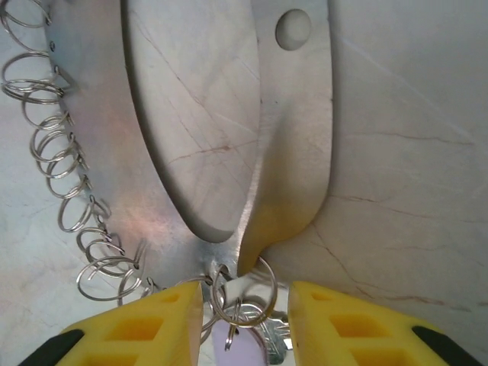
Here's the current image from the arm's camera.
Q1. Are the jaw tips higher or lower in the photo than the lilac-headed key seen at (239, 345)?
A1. Higher

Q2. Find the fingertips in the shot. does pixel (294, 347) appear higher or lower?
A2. Lower

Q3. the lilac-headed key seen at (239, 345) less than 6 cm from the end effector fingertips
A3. Yes

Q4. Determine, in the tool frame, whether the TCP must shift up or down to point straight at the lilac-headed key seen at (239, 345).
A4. Down

